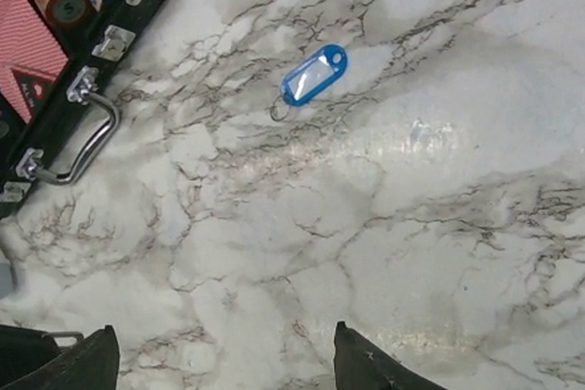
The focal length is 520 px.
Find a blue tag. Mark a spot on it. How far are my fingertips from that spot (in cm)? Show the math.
Where the fingertips would meet: pixel (225, 341), depth ~ 14.9 cm
Blue tag: pixel (326, 64), depth ~ 32.8 cm
Forward = object depth - fingertip depth = 32.8 - 14.9 = 17.9 cm
Right of the fingertips ~ 5.7 cm
Down from the fingertips ~ -15.1 cm
Total distance = sqrt(forward**2 + right**2 + down**2) = sqrt(17.9**2 + 5.7**2 + (-15.1)**2) = 24.1 cm
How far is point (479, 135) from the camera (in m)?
0.287
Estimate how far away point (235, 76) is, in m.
0.368
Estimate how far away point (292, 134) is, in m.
0.350
